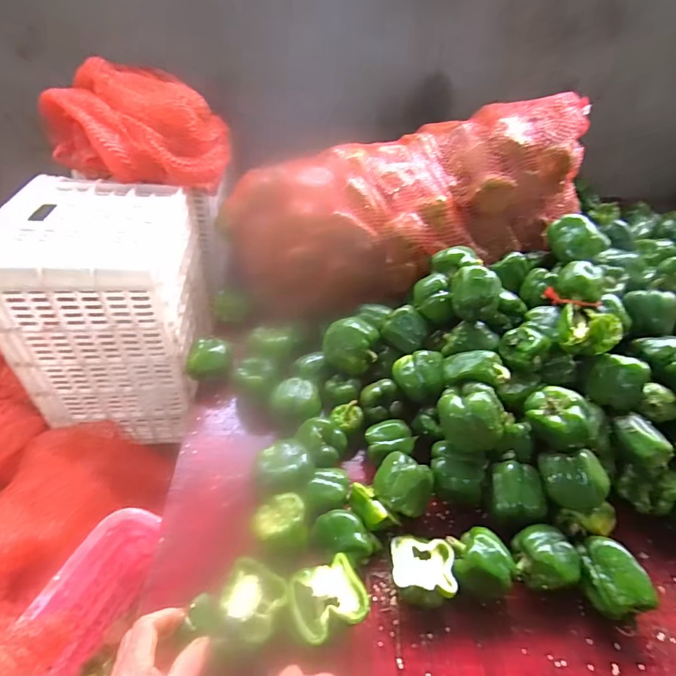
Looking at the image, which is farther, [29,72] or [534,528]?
[29,72]

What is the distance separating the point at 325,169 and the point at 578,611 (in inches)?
29.97

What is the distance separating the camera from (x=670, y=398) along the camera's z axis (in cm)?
58.4

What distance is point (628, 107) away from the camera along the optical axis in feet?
3.88

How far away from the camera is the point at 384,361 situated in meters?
0.72

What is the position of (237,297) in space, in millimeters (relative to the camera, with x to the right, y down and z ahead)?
(-202, -82, 851)

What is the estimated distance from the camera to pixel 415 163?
31.38 inches

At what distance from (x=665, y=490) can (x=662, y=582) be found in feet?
0.39

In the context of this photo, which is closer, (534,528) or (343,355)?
(534,528)

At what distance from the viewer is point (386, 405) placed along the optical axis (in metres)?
0.67

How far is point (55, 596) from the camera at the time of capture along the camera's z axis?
52.5cm

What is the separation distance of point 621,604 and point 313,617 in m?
0.35

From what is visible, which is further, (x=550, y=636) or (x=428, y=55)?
(x=428, y=55)

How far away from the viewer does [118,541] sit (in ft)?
1.99

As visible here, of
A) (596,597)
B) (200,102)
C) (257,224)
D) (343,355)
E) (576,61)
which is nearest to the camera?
(596,597)

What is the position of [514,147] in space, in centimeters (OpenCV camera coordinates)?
(31.8, -34.4, 76.3)

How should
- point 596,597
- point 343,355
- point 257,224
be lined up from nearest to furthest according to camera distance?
point 596,597
point 343,355
point 257,224

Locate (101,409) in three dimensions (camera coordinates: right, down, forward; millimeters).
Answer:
(-482, 145, 860)

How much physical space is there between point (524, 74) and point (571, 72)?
0.12m

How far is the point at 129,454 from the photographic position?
828 millimetres

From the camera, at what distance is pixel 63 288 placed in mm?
663

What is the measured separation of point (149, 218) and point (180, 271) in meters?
0.11

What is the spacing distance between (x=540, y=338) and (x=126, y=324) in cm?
66.9
